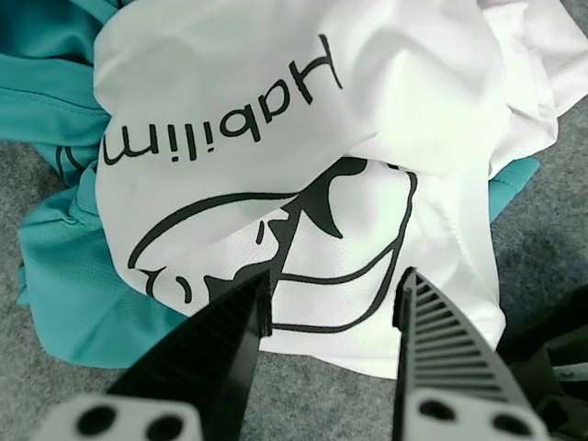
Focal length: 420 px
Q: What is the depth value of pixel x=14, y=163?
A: The depth is 19.1 cm.
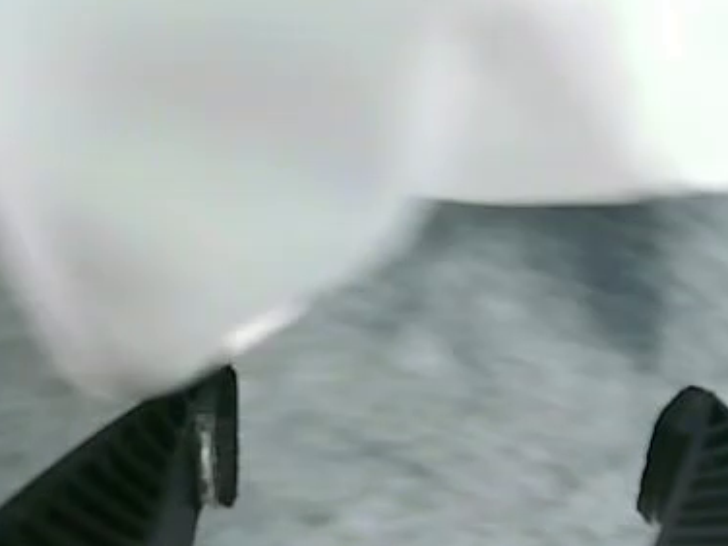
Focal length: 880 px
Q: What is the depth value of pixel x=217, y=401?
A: The depth is 11.5 cm.
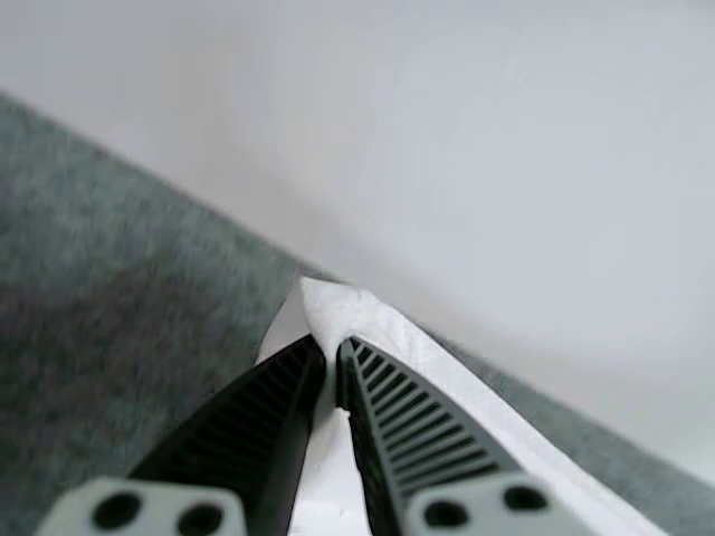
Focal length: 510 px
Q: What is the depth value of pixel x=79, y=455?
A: The depth is 17.5 cm.
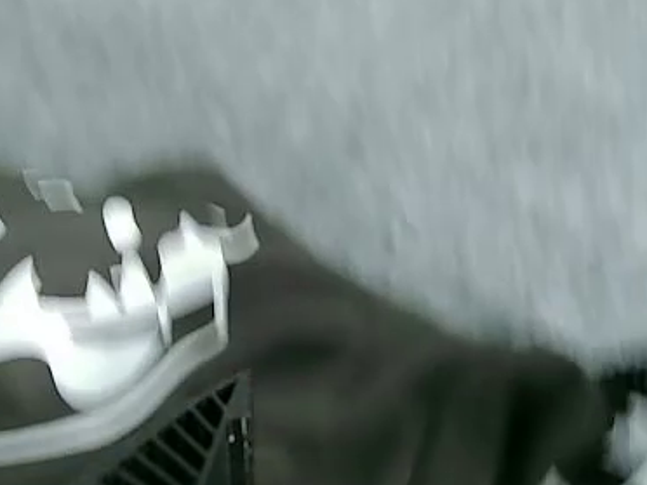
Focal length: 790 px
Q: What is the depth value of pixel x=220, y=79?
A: The depth is 30.7 cm.
